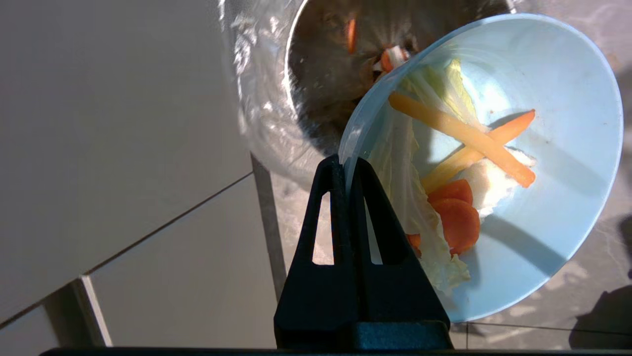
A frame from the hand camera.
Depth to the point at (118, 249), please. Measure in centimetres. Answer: 29cm.
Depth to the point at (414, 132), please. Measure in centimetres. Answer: 15cm.
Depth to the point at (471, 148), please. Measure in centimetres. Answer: 15cm.
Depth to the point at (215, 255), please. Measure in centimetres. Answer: 44cm.
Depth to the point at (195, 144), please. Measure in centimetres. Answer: 40cm.
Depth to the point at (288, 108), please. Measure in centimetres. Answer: 30cm.
